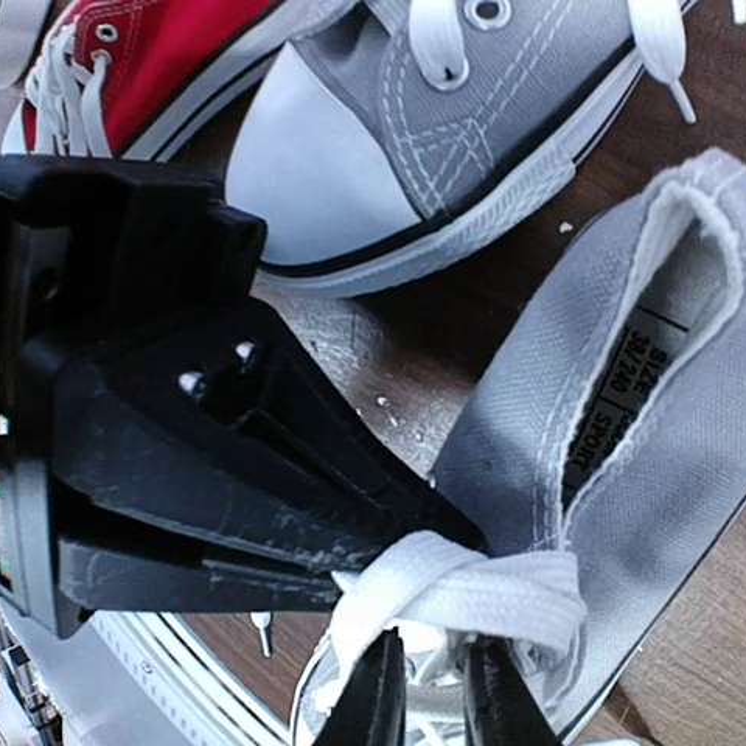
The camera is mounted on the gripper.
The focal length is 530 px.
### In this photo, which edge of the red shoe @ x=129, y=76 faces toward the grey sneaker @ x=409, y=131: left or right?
right

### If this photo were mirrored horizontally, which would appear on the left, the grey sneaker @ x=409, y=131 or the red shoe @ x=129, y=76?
the grey sneaker

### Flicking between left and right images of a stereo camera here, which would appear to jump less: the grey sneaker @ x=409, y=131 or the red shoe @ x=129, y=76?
the red shoe

